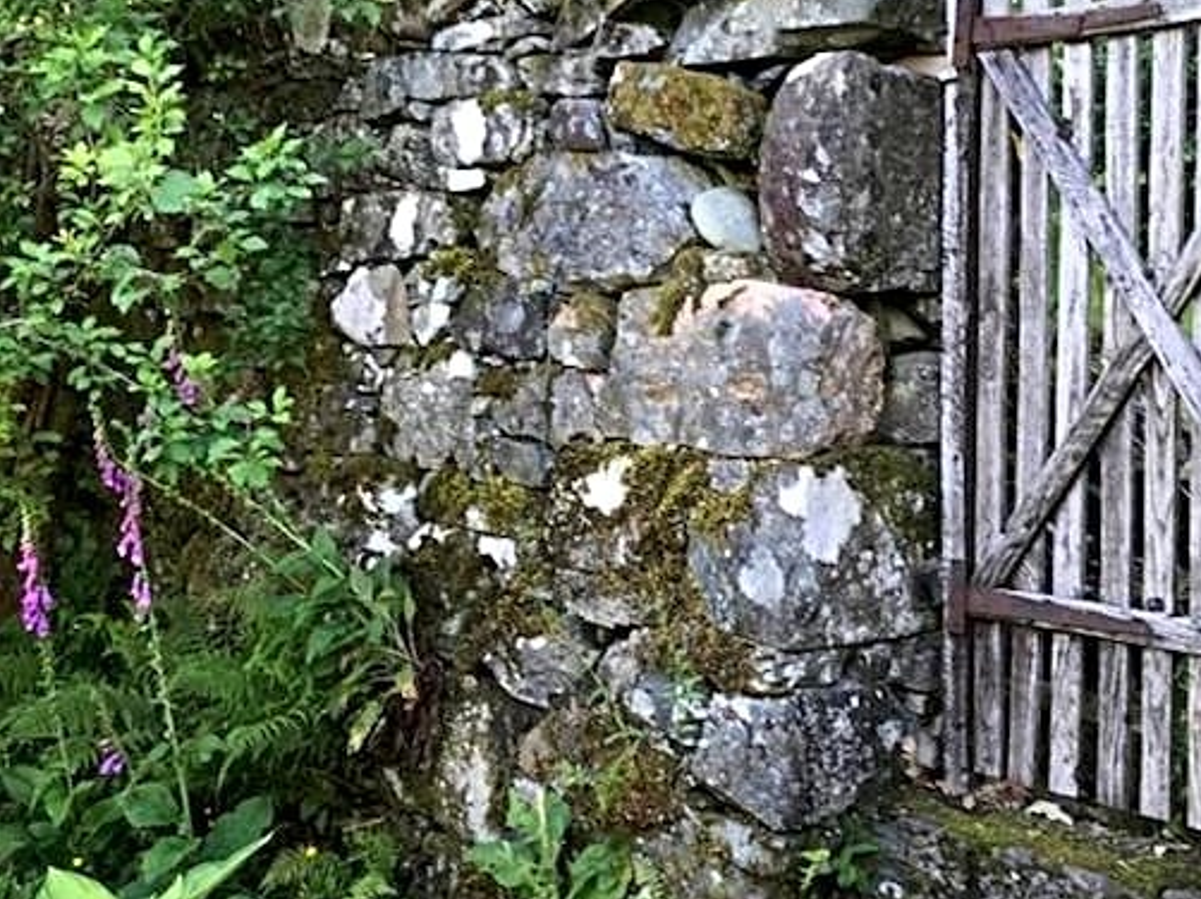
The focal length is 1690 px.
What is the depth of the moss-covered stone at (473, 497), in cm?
408.6
